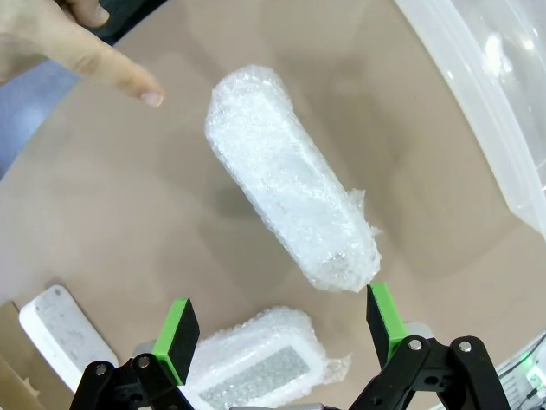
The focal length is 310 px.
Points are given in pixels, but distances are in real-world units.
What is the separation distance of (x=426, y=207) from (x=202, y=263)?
229 mm

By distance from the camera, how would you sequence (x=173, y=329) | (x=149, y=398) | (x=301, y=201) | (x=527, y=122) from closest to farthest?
(x=149, y=398), (x=173, y=329), (x=301, y=201), (x=527, y=122)

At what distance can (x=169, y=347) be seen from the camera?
0.340ft

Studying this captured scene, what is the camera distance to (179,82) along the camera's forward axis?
27.6cm

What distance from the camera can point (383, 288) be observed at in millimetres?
127

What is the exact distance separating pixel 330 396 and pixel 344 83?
0.35 m

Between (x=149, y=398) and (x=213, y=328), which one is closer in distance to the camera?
(x=149, y=398)

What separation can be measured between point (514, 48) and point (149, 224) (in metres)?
0.44

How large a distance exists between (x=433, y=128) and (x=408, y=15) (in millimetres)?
111

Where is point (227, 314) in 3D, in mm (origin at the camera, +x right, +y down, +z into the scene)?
(-49, 116, 321)

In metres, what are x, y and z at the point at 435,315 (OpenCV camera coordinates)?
(0.182, 0.123, 0.305)

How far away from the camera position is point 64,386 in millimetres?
349

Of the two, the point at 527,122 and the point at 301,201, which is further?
the point at 527,122

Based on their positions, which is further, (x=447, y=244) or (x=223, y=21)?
(x=447, y=244)

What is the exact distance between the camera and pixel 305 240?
0.714ft

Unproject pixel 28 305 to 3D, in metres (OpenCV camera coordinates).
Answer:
(-0.280, 0.114, 0.269)

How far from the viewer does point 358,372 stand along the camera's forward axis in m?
0.33

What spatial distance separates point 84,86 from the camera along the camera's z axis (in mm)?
283

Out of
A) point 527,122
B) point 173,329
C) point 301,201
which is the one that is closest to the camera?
point 173,329

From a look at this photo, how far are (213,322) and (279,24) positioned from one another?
311mm

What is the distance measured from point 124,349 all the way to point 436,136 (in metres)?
0.44

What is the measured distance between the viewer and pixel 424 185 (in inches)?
10.95

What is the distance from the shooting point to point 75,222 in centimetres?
31.4
